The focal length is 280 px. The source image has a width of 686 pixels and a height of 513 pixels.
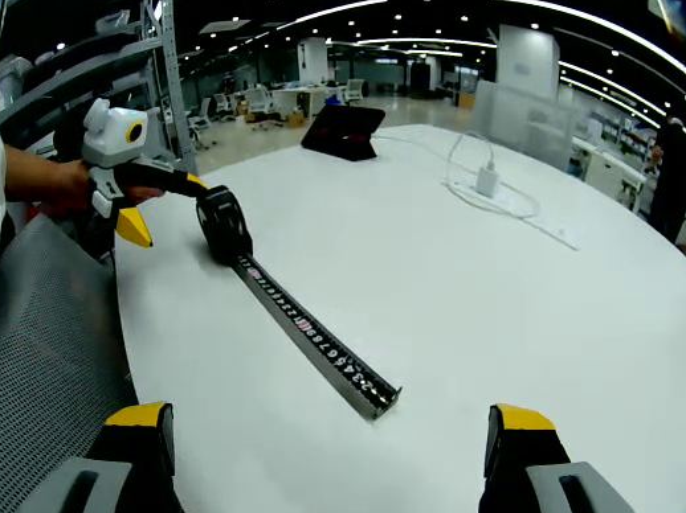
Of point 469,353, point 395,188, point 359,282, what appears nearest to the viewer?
point 469,353

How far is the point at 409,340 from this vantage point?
237 millimetres

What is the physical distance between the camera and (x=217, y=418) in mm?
174

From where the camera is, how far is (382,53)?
493.9 cm

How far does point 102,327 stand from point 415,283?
0.376 m

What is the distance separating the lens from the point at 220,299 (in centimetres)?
27.2

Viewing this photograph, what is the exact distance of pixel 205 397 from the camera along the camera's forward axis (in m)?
0.186

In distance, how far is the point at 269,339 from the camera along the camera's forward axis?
23.6cm

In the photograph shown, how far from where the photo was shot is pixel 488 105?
0.921 meters

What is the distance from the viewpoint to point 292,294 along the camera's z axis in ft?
0.918

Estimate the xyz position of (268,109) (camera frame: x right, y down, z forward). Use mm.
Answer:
(-1128, -2299, 3800)

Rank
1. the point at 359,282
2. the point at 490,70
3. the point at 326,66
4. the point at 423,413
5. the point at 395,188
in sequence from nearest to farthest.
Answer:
the point at 423,413, the point at 359,282, the point at 395,188, the point at 490,70, the point at 326,66

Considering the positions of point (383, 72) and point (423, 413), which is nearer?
point (423, 413)

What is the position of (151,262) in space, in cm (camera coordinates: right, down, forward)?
(-26.3, 0.6, 32.2)

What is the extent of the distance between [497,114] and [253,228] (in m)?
1.074

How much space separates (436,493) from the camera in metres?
0.131

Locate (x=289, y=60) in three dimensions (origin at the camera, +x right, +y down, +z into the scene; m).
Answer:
(-1.113, -4.331, 4.962)

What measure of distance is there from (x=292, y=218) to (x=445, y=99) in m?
6.037

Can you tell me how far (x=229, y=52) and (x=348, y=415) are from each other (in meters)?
6.477

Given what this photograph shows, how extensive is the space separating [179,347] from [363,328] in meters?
0.176

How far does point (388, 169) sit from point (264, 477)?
545mm

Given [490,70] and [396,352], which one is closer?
[396,352]

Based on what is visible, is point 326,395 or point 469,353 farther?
point 469,353
